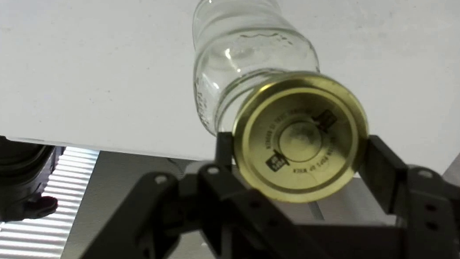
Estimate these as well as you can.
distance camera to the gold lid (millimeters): 156
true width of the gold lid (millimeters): 64
